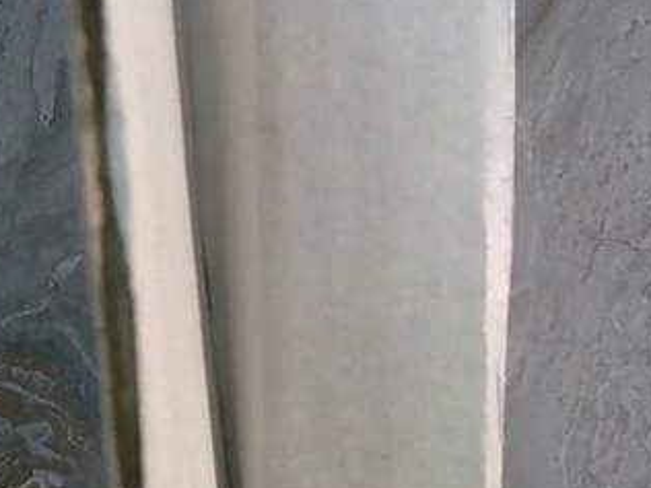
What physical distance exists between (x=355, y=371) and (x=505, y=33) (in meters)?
0.025

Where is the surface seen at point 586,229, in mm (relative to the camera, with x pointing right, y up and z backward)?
(61, 3, -189)

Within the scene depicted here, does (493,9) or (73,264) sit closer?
(493,9)

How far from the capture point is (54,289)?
0.637 feet

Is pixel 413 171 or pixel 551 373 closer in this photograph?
pixel 413 171

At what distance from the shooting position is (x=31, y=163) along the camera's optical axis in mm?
195

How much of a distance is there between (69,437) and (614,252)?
0.137 metres

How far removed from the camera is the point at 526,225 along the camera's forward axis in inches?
7.46

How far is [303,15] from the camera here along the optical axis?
5.3 centimetres

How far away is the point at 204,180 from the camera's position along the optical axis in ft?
0.178

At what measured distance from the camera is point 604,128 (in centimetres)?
18.9

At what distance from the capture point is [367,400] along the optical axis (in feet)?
0.173

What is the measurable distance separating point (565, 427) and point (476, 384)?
0.147 metres

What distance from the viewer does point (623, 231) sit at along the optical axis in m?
0.188

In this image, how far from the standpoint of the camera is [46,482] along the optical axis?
0.194m

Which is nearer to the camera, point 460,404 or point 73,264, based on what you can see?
point 460,404

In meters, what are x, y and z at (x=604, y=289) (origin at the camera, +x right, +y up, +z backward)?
(0.066, -0.011, -0.188)

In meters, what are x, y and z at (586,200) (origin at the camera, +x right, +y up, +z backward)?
(0.061, 0.010, -0.189)

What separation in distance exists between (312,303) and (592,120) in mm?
154
